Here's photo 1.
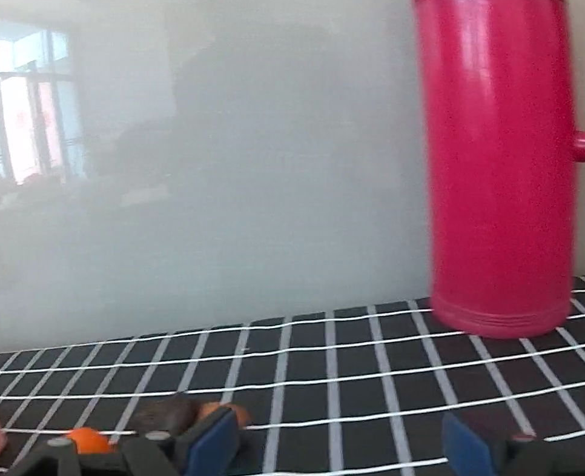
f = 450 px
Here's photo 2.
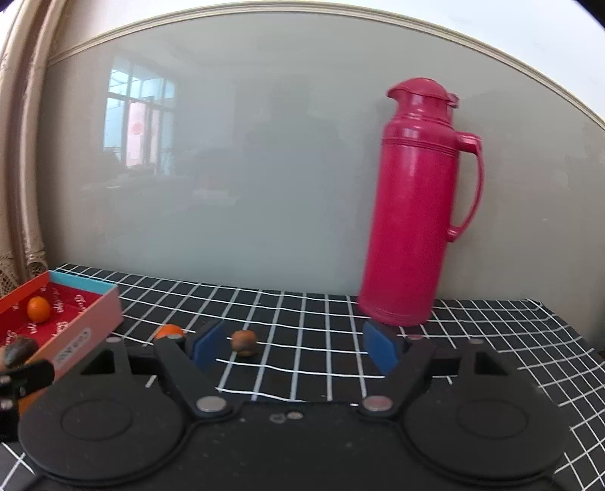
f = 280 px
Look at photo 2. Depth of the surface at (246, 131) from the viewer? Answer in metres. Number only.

0.450

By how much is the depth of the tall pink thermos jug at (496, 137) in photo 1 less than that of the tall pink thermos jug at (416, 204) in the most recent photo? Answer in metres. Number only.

0.067

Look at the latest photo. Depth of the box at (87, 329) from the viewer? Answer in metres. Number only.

0.260

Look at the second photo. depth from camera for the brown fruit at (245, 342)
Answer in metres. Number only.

0.317

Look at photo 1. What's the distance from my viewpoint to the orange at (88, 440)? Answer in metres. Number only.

0.218

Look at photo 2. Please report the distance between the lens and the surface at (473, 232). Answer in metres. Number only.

0.478

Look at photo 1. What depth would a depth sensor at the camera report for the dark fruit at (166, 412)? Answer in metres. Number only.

0.242

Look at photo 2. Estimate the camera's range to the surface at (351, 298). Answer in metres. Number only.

0.492

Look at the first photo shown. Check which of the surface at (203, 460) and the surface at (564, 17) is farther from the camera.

surface at (564, 17)

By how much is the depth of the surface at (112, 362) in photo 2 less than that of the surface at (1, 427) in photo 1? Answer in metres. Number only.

0.221

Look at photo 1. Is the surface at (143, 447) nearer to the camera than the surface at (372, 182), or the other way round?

surface at (143, 447)

